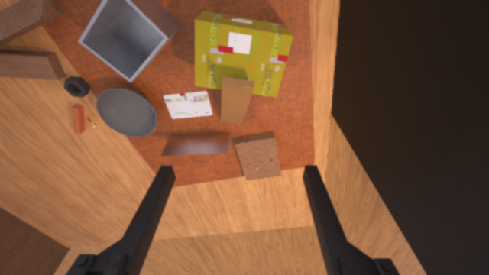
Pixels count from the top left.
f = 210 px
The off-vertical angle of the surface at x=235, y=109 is 54°.
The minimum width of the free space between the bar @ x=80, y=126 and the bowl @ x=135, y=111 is 5.0cm.
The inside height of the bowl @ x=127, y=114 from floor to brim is 2.3cm.
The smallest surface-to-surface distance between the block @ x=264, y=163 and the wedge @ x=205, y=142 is 1.0cm.
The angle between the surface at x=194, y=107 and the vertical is 90°.
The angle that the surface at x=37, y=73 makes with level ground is 0°.
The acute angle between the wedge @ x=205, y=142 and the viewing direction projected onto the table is 87°.
